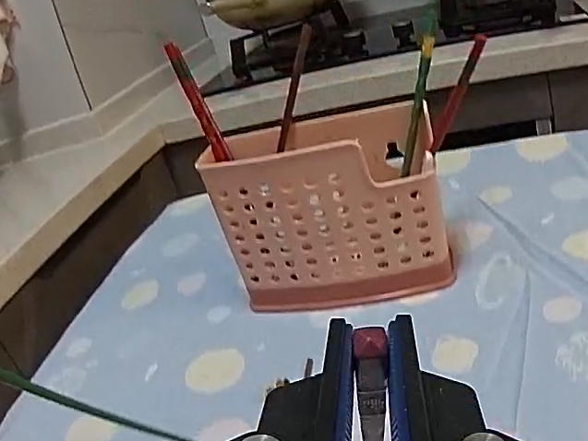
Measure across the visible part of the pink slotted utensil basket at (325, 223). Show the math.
Actual size ≈ 17.8 cm
Edges: (223, 231), (439, 193)
Size in the image = √((439 − 223)² + (231 − 193)²) = 219 px
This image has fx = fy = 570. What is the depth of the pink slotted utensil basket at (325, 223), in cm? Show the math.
Depth = focal length × actual size ÷ size in the image = 570 × 17.8 ÷ 219 = 46.3 cm
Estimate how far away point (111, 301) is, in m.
0.566
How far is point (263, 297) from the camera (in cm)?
49.2
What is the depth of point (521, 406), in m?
0.337
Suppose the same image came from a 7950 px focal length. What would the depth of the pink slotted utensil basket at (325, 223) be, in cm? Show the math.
Depth = focal length × actual size ÷ size in the image = 7950 × 17.8 ÷ 219 = 646.2 cm
